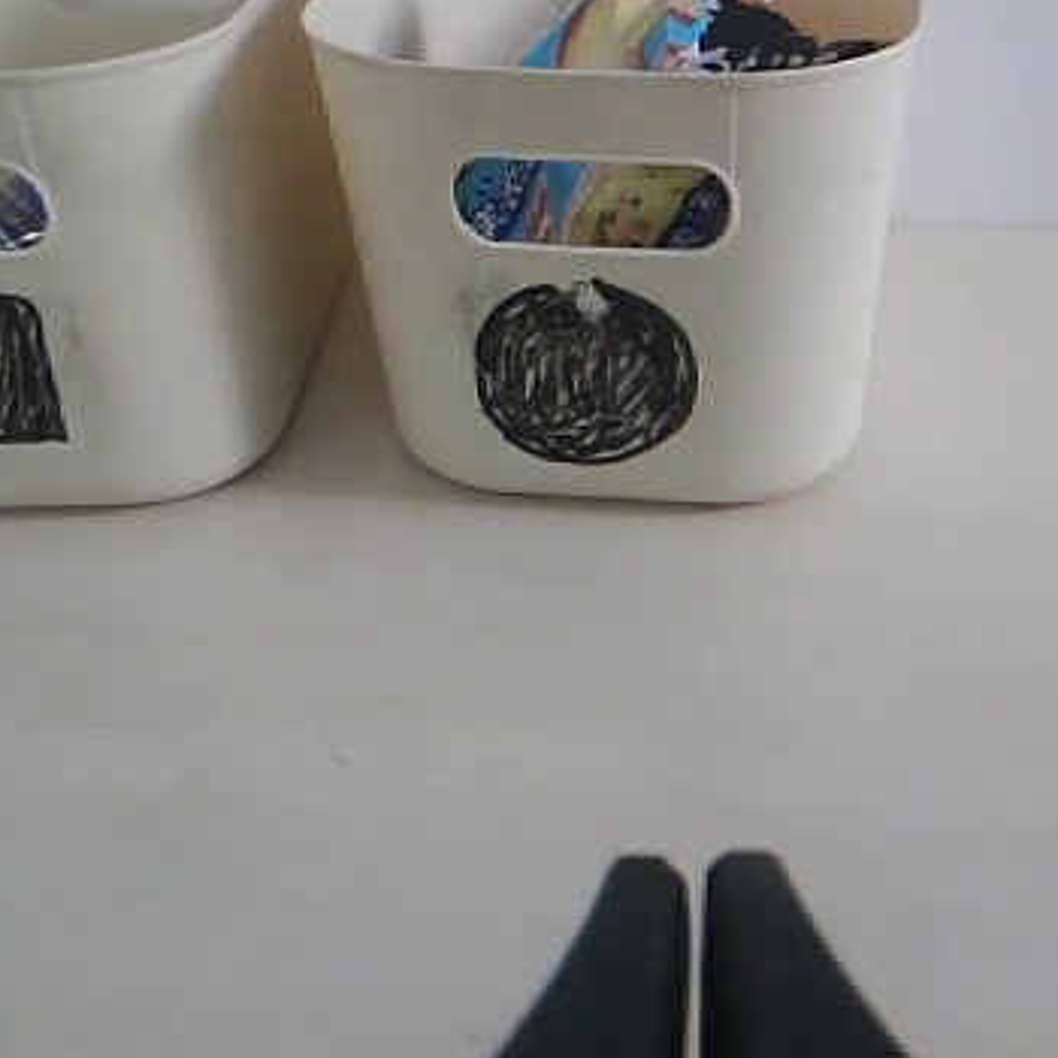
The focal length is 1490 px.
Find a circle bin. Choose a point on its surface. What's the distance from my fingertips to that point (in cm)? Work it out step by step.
Where the fingertips would meet: pixel (702, 953), depth ≈ 12.0 cm
Circle bin: pixel (835, 261), depth ≈ 43.4 cm
Forward = object depth − fingertip depth = 43.4 − 12.0 = 31.4 cm
Right of the fingertips ≈ 3.7 cm
Down from the fingertips ≈ -11.8 cm
Distance = √(forward² + right² + down²) = √(31.4² + 3.7² + (-11.8)²) = 33.7 cm
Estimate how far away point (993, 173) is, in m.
0.651
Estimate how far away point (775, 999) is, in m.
0.092
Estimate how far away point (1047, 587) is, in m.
0.441
